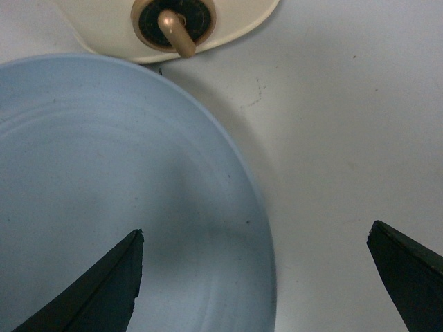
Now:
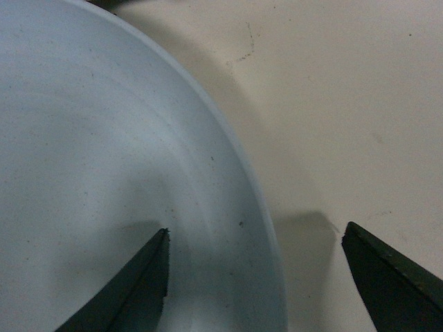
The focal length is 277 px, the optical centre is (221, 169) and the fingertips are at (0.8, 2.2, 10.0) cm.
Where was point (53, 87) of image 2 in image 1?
[115, 121]
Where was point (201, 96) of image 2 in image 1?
[223, 135]
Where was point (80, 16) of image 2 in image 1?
[139, 75]
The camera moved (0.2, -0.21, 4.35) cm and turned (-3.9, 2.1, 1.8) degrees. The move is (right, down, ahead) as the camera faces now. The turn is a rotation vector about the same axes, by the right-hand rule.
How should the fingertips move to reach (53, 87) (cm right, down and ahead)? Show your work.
Match in image 1: (115, 121)
Lens distortion: small
Corrected for the turn = (115, 121) rotated by (3.9, -2.1, -1.8) degrees = (100, 104)
Parallax in x = 100 - 53 = 47 px
Pixels from centre = 100 - 221 = -121 px
Depth = (focal length * move right - pixels from centre * move ahead) / parallax = (277 * 0.2 - (-121) * 4.35) / 47 = (55.4 - (-526.35)) / 47 = 581.75 / 47 = 12.4 cm
Right of the camera = (x - centre x) * depth / focal length = (53 - 221) * 12.4 / 277 = -7.5 cm
Down from the camera = (y - centre y) * depth / focal length = (87 - 169) * 12.4 / 277 = -3.7 cm
From the fingertips = (right, down, depth) - fingertips = (-7.5, -3.7, 12.4) - (0.8, 2.2, 10.0) = (-8.3, -5.9, 2.4) cm
Would closing now pinch that exact spot? no
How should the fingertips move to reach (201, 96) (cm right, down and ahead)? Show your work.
Match in image 1: (223, 135)
Lens distortion: small
Corrected for the turn = (223, 135) rotated by (3.9, -2.1, -1.8) degrees = (211, 116)
Parallax in y = 116 - 96 = 20 px
Pixels from centre = 116 - 169 = -53 px
Depth = (focal length * move down - pixels from centre * move ahead) / parallax = (277 * (-0.21) - (-53) * 4.35) / 20 = (-58.17 - (-230.55)) / 20 = 172.38 / 20 = 8.6 cm
Right of the camera = (x - centre x) * depth / focal length = (201 - 221) * 8.6 / 277 = -0.6 cm
Down from the camera = (y - centre y) * depth / focal length = (96 - 169) * 8.6 / 277 = -2.3 cm
From the fingertips = (right, down, depth) - fingertips = (-0.6, -2.3, 8.6) - (0.8, 2.2, 10.0) = (-1.4, -4.5, -1.4) cm
Would closing now pinch that exact spot? no
